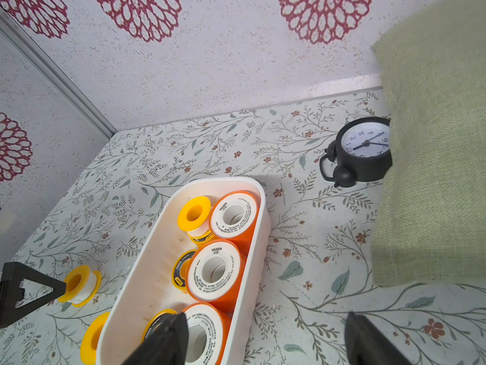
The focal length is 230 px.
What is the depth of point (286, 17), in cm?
43.4
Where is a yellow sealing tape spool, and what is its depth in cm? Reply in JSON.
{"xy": [90, 338], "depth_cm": 30.3}
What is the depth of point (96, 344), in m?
0.303
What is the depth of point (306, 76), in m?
0.505
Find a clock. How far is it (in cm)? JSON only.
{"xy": [359, 149], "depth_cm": 33.1}
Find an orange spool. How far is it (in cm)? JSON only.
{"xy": [217, 267], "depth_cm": 28.4}
